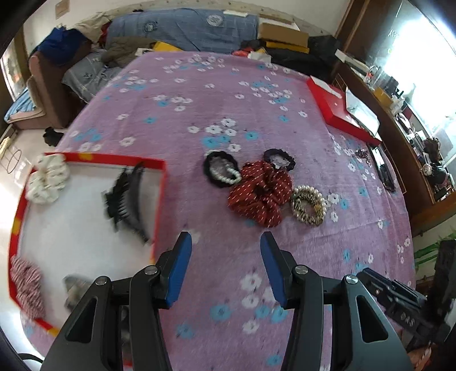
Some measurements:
distance camera to the purple flower-print cloth = 12.2 in.
gripper opening for the red checked scrunchie at (265, 188) = 2.7 in.
distance camera to the red checked scrunchie at (265, 188) = 9.0 in.
